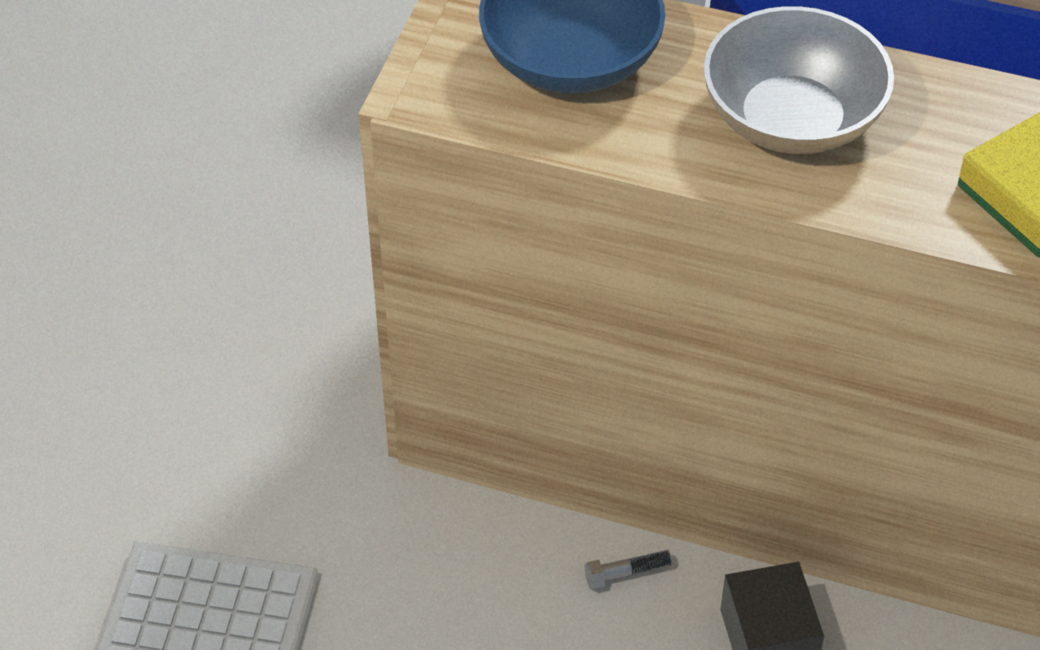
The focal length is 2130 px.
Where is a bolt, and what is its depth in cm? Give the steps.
Pixel: (624, 567)
Opposite edges: (585, 576), (671, 557)
Size in the image = sqrt((671 - 585)**2 + (576 - 557)**2) = 88 px
True size ~ 6.2 cm
Distance from the camera = focal length * true size / size in the image = 2130 * 6.2 / 88 = 150.1 cm
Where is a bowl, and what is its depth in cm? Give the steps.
Pixel: (798, 79)
Opposite edges: (705, 80), (893, 80)
Size in the image = 893 - 705 = 188 px
True size ~ 10.8 cm
Distance from the camera = focal length * true size / size in the image = 2130 * 10.8 / 188 = 122.4 cm
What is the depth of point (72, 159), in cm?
172.1
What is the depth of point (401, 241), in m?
1.337
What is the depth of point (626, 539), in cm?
149.1
